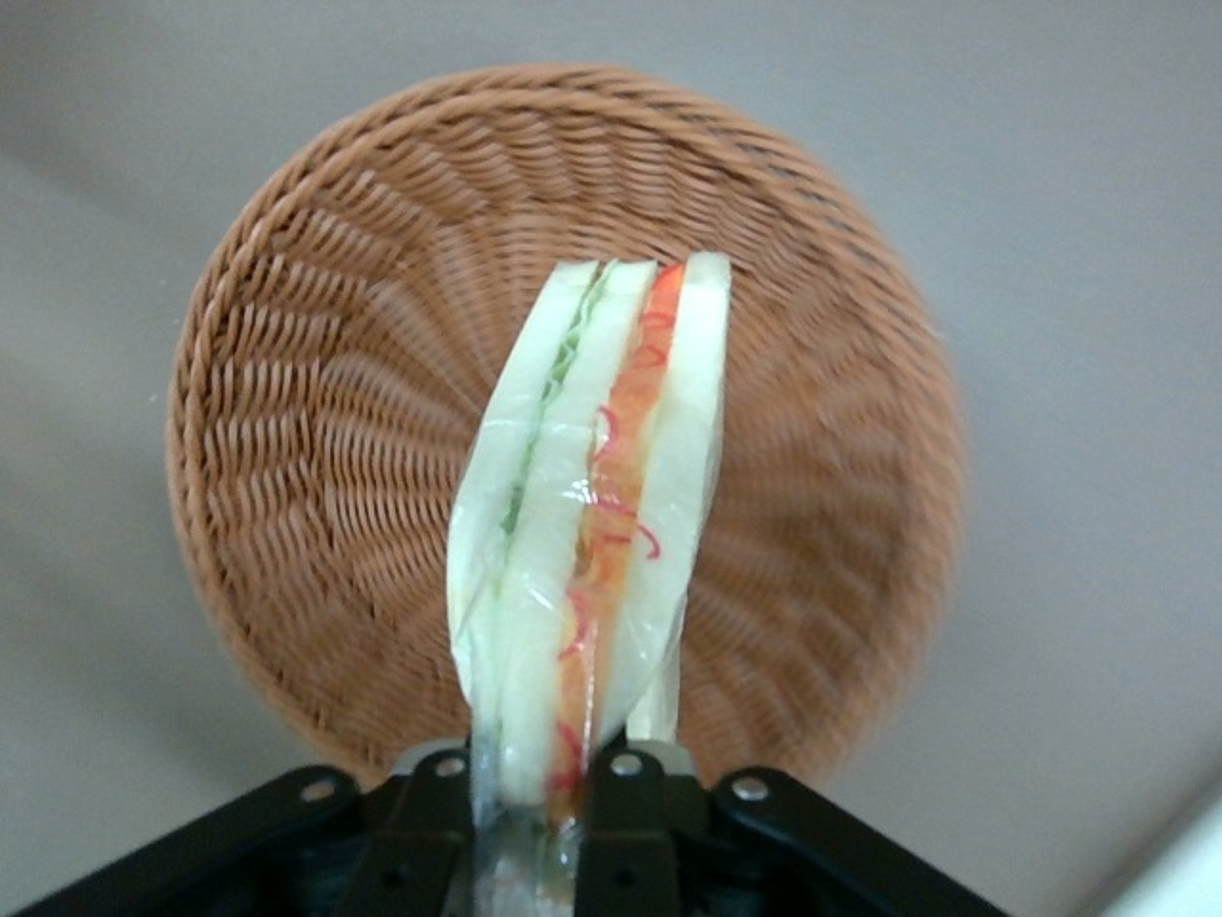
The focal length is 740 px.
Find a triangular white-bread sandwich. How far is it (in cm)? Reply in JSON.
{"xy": [583, 497], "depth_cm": 13.9}
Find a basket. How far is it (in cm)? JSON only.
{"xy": [363, 300], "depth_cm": 30.7}
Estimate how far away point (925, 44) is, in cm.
27.3
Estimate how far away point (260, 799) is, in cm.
10.7
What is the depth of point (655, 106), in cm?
23.7
